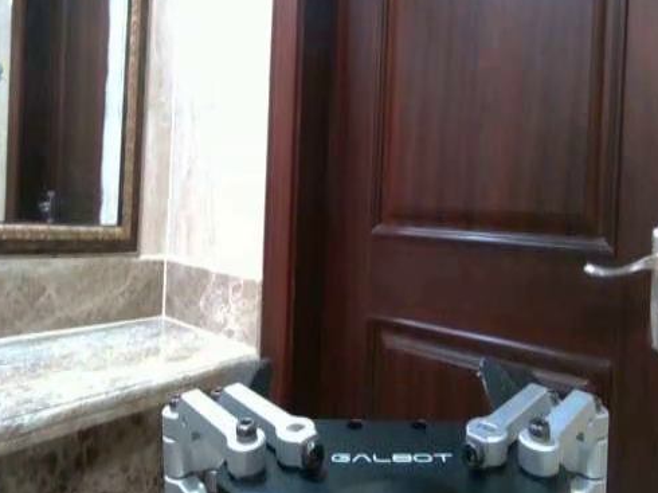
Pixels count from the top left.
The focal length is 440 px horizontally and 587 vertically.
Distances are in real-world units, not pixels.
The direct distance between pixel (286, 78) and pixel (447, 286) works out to 45.1 cm.
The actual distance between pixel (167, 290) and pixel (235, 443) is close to 109.9 cm.
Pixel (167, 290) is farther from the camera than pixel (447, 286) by 35.1 cm.
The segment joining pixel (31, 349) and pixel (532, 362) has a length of 91.6 cm.
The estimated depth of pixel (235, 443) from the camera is 13.1 cm.
